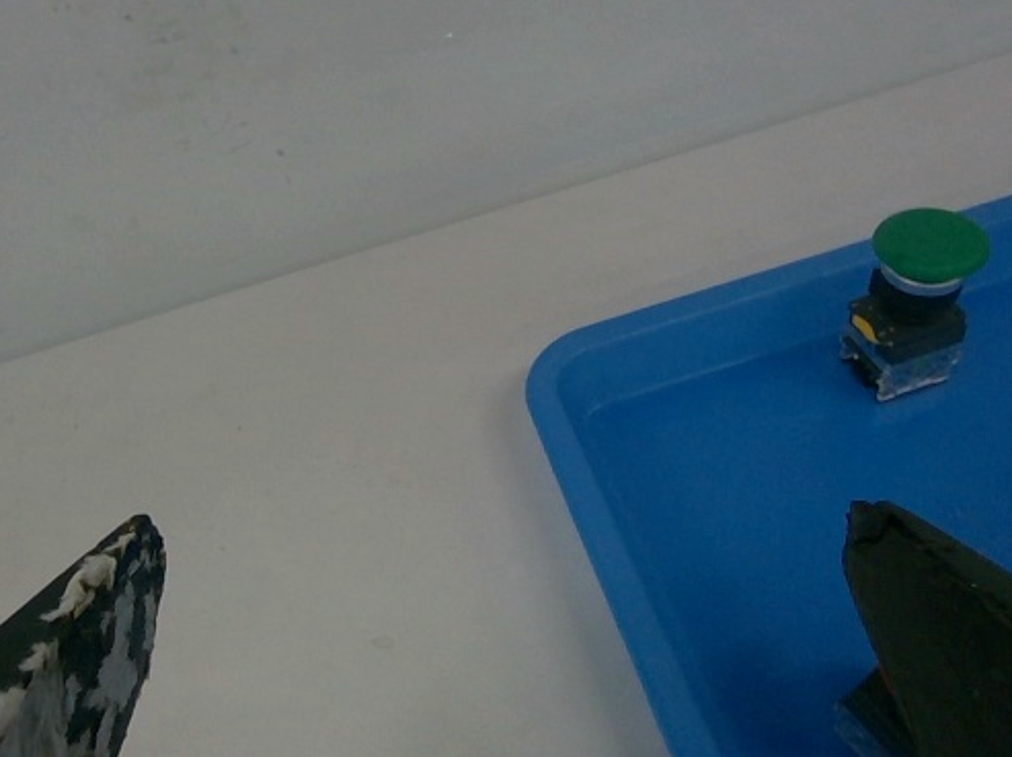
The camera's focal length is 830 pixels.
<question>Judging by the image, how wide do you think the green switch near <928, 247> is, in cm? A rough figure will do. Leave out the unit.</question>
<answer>4</answer>
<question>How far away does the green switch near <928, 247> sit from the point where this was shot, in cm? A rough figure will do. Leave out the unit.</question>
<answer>30</answer>
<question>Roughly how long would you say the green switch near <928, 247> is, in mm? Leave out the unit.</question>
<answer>80</answer>
